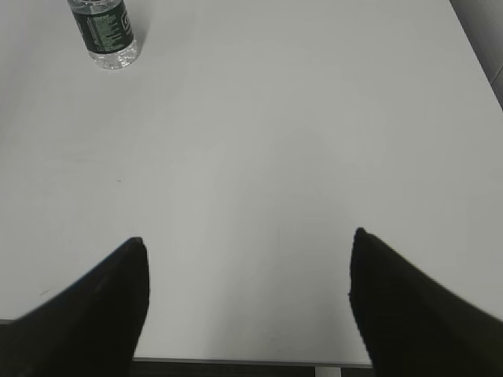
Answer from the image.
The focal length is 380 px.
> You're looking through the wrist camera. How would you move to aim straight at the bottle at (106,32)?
Left 157 mm, up 37 mm.
